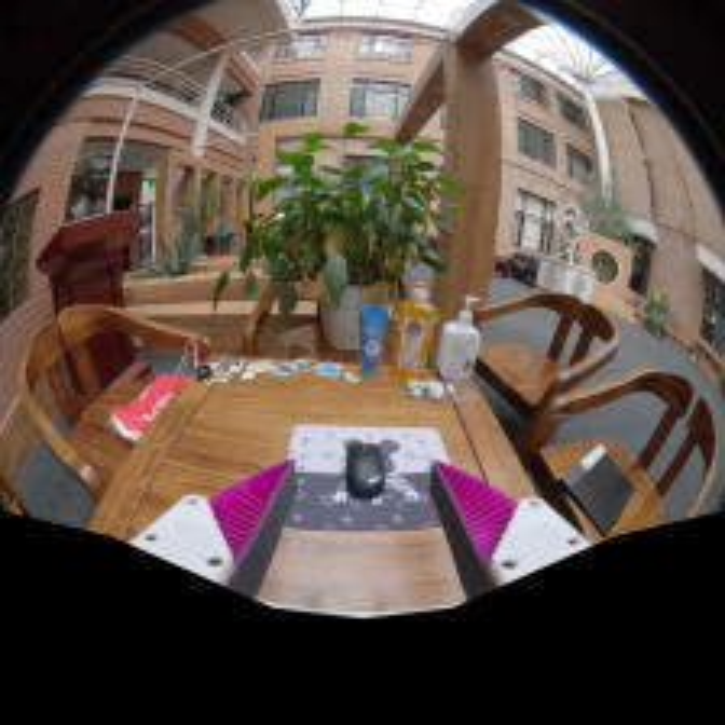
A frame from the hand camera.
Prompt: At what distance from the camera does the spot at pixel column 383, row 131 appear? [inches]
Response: 137.6 inches

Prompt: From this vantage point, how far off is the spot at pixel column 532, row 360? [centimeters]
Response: 119.3 centimeters

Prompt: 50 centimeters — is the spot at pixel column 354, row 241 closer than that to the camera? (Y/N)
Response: N

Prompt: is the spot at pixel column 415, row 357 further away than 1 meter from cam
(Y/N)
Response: N

